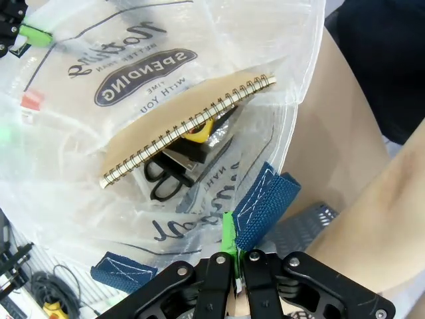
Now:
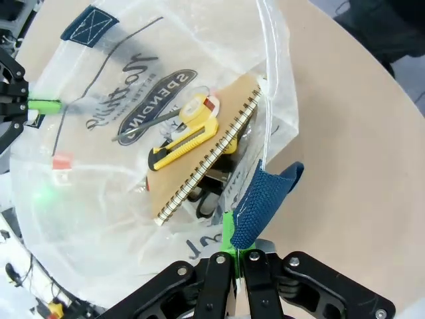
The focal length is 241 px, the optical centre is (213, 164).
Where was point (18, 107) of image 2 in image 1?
[10, 29]
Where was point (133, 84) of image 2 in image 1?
[131, 46]
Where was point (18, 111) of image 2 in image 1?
[9, 32]
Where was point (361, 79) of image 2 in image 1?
[346, 111]
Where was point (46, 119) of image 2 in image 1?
[30, 50]
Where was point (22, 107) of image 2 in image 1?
[13, 29]
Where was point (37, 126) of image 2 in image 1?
[19, 55]
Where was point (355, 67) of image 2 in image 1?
[345, 98]
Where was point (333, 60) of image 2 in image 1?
[326, 85]
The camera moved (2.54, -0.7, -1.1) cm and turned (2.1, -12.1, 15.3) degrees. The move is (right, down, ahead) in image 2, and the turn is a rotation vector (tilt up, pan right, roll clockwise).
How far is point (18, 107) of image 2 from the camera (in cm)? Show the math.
In image 1: (10, 29)
Lens distortion: too large to triangulate
Depth by eye: about 16.0 cm
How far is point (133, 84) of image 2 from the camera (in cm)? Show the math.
In image 1: (131, 46)
Lens distortion: too large to triangulate
Depth by eye: about 26.6 cm
